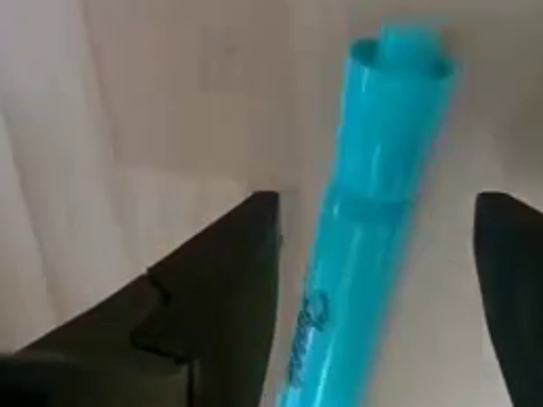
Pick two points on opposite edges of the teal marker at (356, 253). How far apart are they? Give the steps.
True size ≈ 1.7 cm
Opposite edges: (314, 245), (404, 264)
Size in pixels = sqrt((404 - 314)^2 + (264 - 245)^2) = 92 px
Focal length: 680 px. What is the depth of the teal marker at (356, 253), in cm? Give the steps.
Depth = focal length * true size / size in pixels = 680 * 1.7 / 92 = 12.6 cm
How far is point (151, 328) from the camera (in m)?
0.064
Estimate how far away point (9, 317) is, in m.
0.197
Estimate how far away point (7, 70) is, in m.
0.164
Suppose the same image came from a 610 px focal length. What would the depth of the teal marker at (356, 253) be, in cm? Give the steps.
Depth = focal length * true size / size in pixels = 610 * 1.7 / 92 = 11.3 cm
